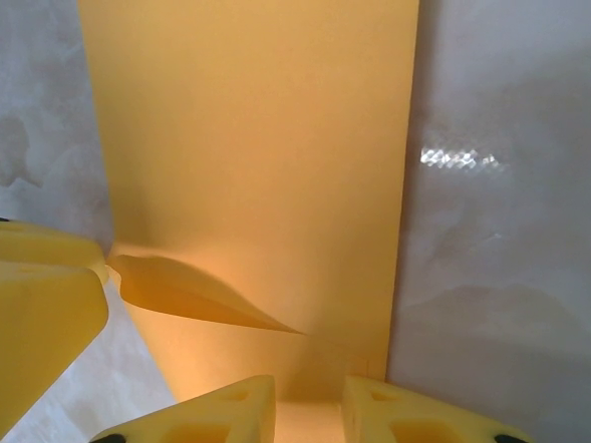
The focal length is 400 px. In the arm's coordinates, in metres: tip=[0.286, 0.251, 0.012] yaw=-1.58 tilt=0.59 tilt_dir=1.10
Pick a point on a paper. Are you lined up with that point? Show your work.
Paper: at (259, 150)
Where the gripper would land: (319, 387)
Gap right in the picture ≈ -0.015 m
Gap up in the picture ≈ 0.056 m
Picture right, in the arm's axes = (cos(yaw), sin(yaw)) = (cos(-1.58), sin(-1.58)) = (-0.009, -1.000)
Picture up, in the arm's axes = (-sin(yaw), cos(yaw)) = (1.000, -0.009)
Move = gap right · picture right + gap up · picture up = -0.015 · (-0.009, -1.000) + 0.056 · (1.000, -0.009) = (0.056, 0.014) m
New position = tip + move = (0.286, 0.251) + (0.056, 0.014) = (0.342, 0.265) m
Distance to move = √(0.056² + 0.014²) = 0.058 m
Lined up (within 0.02 m)? 0.058 ≥ 0.02, so no
